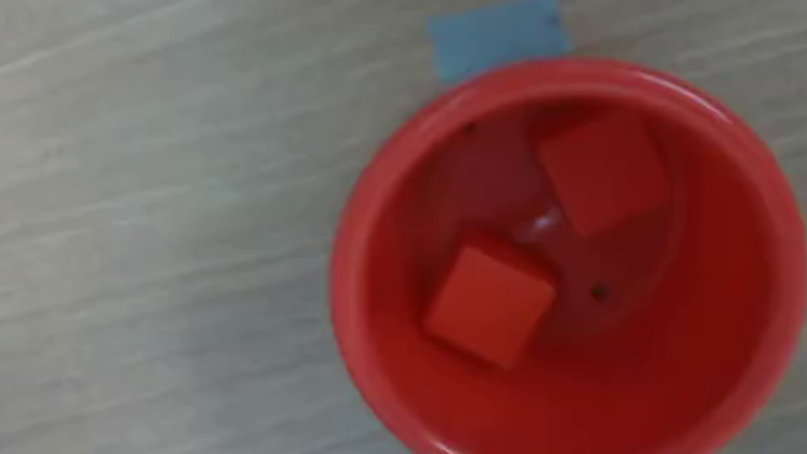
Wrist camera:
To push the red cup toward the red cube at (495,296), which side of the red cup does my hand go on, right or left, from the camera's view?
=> Right
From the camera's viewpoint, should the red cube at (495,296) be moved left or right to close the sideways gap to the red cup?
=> Right
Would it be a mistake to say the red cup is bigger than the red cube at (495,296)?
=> No
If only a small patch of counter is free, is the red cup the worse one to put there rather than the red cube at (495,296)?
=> Yes
